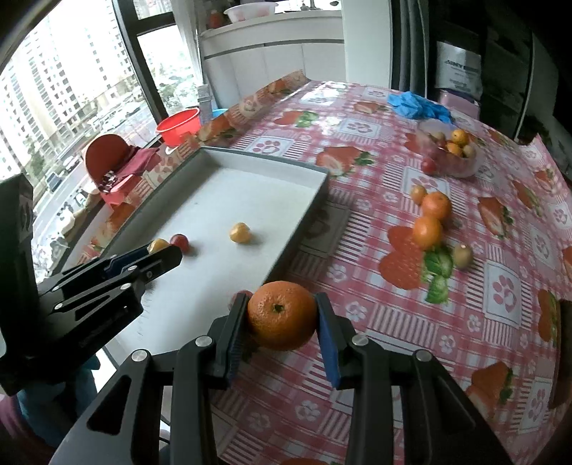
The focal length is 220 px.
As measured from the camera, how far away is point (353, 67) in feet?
2.954

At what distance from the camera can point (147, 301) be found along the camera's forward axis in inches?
8.05

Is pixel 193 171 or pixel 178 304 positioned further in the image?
pixel 193 171

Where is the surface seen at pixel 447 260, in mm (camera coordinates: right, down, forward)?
(177, 17, 184)

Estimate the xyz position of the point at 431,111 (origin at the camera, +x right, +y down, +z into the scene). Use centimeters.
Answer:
(34.9, -30.8, 34.7)

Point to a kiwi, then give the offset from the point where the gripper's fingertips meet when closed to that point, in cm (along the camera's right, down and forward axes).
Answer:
[463, 255], offset (18.2, -2.6, 3.4)

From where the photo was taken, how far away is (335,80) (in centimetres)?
109.0

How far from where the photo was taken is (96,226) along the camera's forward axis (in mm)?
1063

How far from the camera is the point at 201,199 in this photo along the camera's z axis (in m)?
0.281

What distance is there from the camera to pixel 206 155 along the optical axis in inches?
12.26

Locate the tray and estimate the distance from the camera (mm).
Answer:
(304, 171), 250 mm

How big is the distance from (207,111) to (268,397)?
1785 mm

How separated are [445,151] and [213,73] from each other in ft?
6.057

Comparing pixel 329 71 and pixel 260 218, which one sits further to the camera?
pixel 329 71

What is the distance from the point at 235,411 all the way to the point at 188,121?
150.2cm

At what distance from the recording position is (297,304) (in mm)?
99

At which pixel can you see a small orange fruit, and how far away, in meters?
[417,193], 0.221 meters

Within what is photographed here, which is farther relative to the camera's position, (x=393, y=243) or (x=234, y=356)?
(x=393, y=243)

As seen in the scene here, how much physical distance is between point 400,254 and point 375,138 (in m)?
0.228

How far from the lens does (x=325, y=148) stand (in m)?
0.316
